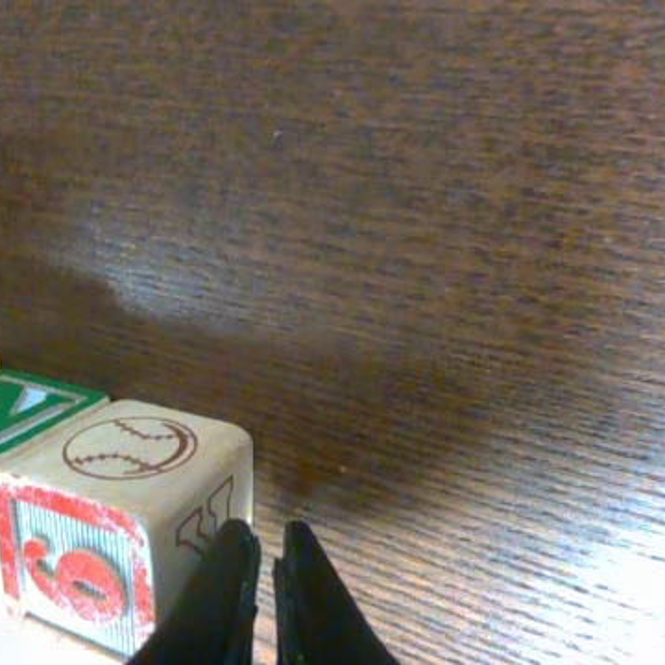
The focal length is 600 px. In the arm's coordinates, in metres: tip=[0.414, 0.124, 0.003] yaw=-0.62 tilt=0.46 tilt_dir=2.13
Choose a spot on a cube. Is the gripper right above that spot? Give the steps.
Cube: at (117, 495)
Going straight down, the gripper lands at: (287, 516)
Offset right in the picture ≈ -0.014 m
Offset up in the picture ≈ 0.016 m
Picture right, in the arm's axes = (cos(yaw), sin(yaw)) = (cos(-0.62), sin(-0.62)) = (0.814, -0.581)
Picture up, in the arm's axes = (-sin(yaw), cos(yaw)) = (0.581, 0.814)
Move = offset right * picture right + offset up * picture up = -0.014 * (0.814, -0.581) + 0.016 * (0.581, 0.814) = (-0.002, 0.021) m
Target = tip + move = (0.414, 0.124) + (-0.002, 0.021) = (0.412, 0.145) m
Length of the move = sqrt((-0.002)^2 + 0.021^2) = 0.021 m
Lined up (within 0.02 m)? 0.021 >= 0.02, so no
